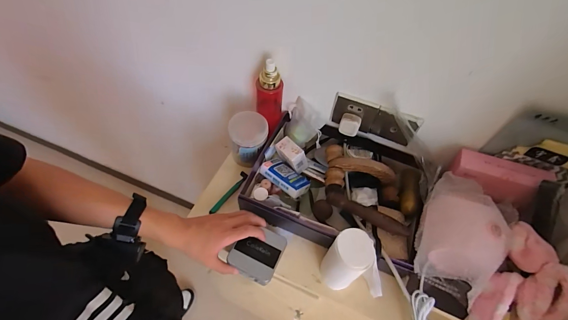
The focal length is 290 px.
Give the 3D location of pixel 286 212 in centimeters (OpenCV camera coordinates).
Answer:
(0.5, 10.0, 55.1)

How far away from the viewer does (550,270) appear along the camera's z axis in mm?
431

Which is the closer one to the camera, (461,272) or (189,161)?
(461,272)

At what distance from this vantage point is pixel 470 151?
554 mm

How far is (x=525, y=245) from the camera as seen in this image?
1.503ft

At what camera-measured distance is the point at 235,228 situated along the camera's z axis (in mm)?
500

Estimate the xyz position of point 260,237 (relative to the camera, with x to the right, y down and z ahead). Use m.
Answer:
(-0.042, 0.136, 0.512)

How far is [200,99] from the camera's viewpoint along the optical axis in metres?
1.16

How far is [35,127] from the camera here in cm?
128.7

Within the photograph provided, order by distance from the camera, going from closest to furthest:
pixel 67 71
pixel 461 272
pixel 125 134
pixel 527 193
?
pixel 461 272
pixel 527 193
pixel 67 71
pixel 125 134

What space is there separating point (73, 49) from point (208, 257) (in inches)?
41.85

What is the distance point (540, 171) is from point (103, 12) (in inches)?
49.38

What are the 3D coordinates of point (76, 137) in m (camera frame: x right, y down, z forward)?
(-0.954, -0.105, 1.332)

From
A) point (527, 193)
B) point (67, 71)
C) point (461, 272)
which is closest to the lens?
point (461, 272)

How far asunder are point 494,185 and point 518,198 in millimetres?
46

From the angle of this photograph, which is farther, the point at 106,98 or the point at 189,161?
the point at 189,161

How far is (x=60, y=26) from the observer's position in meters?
1.02

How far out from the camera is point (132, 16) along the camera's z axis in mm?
962

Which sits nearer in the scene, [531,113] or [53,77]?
[531,113]

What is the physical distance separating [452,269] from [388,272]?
0.14 metres

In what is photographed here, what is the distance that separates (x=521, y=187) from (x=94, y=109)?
1478 millimetres

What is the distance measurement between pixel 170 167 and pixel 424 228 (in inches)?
47.98

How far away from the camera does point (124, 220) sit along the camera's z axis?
0.44 meters
